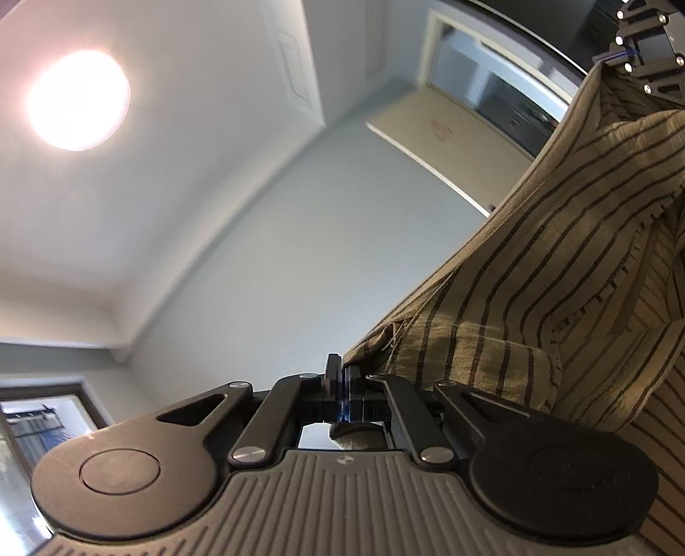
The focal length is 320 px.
What distance separates the spot at pixel 195,218 from the spot at pixel 366,27, in m? A rough figure will do. -> 1.8
What's the z-distance of the pale door located at 453,141 from the camera, in m? A rough figure will do. -> 2.0
Estimate the real-world distance between the pale door located at 453,141 and the spot at pixel 381,99. In m, please. A rough figure will do. -> 0.7
How far is it from the spot at pixel 210,162 over to the spot at pixel 420,67, in m? A rough figure will do. -> 1.8
